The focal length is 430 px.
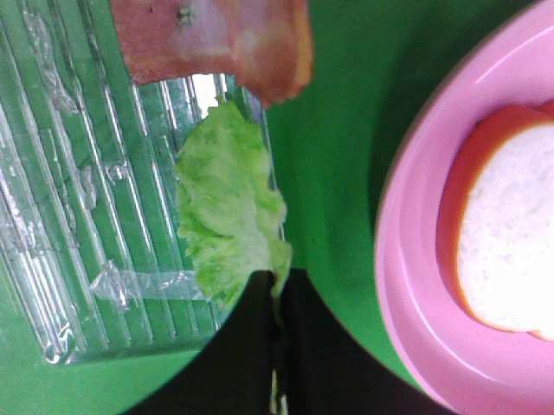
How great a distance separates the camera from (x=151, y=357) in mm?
212

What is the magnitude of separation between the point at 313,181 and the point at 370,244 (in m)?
0.040

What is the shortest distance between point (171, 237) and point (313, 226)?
0.208ft

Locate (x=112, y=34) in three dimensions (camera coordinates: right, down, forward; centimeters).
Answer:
(-6.1, -5.8, 16.2)

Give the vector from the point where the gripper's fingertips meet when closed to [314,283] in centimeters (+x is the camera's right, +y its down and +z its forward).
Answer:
(1.9, 1.3, 7.9)

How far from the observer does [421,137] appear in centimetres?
14.5

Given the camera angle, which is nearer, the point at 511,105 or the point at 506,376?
the point at 511,105

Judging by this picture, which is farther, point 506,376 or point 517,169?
point 506,376

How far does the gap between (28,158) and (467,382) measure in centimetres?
21.5

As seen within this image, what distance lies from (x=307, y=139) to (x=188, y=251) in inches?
2.85

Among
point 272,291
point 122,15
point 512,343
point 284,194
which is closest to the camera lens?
point 272,291

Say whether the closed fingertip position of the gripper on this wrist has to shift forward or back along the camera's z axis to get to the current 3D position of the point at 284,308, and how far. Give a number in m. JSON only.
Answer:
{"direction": "back", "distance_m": 0.018}

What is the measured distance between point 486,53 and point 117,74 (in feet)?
0.433

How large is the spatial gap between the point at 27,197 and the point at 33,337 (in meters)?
0.073

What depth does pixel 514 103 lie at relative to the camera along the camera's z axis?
0.541 ft

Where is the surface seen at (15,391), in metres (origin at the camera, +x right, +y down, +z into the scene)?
(-0.132, 0.103, 0.218)

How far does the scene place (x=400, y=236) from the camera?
177mm

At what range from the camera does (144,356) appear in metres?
0.211

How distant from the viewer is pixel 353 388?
6.5 centimetres

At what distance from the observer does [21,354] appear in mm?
210

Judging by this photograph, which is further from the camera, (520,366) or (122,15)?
(520,366)

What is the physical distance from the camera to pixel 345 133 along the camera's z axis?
0.176m

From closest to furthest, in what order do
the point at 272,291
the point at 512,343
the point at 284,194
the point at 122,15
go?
the point at 272,291 < the point at 122,15 < the point at 284,194 < the point at 512,343

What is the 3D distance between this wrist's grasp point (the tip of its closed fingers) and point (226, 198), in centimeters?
6.2

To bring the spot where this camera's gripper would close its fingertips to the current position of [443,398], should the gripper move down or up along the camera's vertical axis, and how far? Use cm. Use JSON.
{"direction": "down", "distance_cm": 5.7}

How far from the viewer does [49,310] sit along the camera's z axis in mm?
202

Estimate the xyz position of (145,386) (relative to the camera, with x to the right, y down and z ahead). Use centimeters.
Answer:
(-6.5, 10.0, 21.8)
